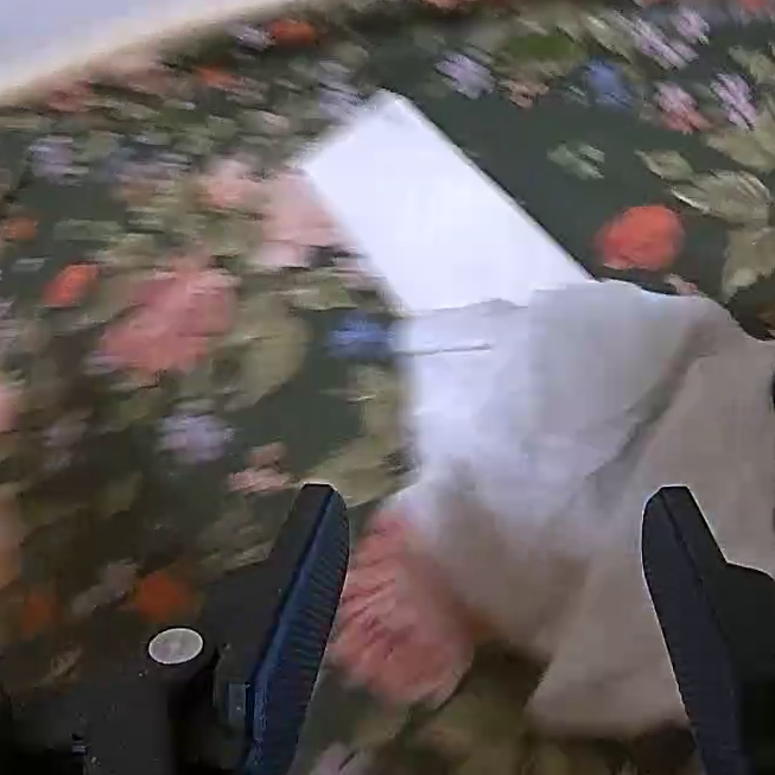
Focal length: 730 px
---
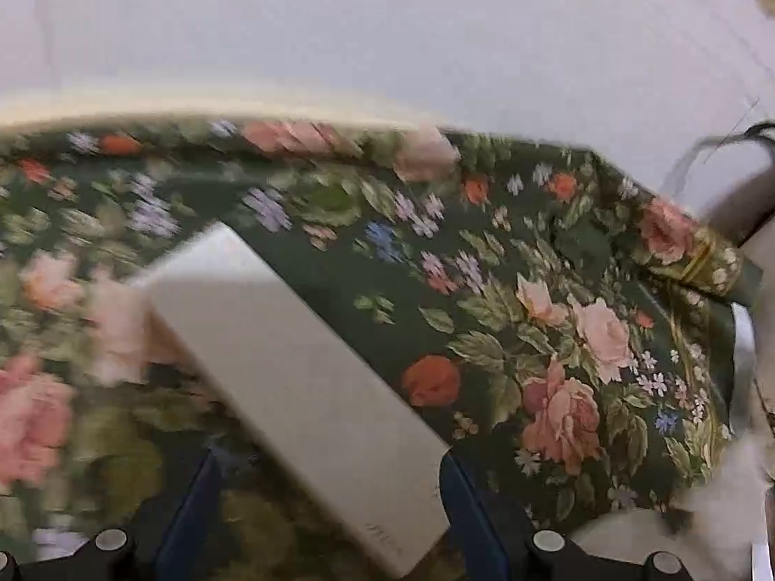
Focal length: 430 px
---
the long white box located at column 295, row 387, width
0.050 meters
